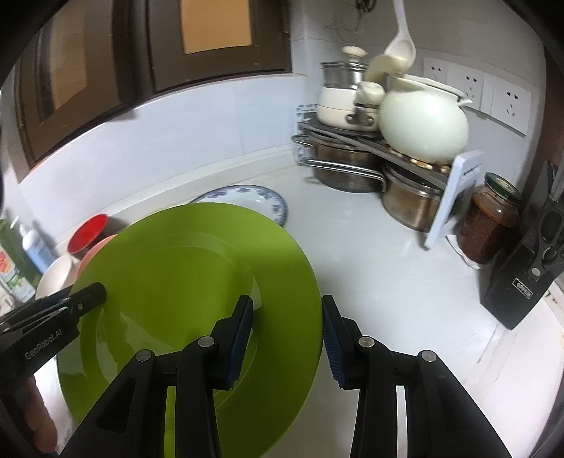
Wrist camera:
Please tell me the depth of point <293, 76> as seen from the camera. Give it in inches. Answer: 16.0 inches.
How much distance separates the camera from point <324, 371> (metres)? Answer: 0.193 metres.
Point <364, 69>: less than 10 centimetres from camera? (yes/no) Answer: No.
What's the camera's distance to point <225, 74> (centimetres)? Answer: 38.3 centimetres.
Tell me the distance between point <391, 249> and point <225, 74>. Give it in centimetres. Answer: 51.4 centimetres.
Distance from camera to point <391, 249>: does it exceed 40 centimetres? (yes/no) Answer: No.
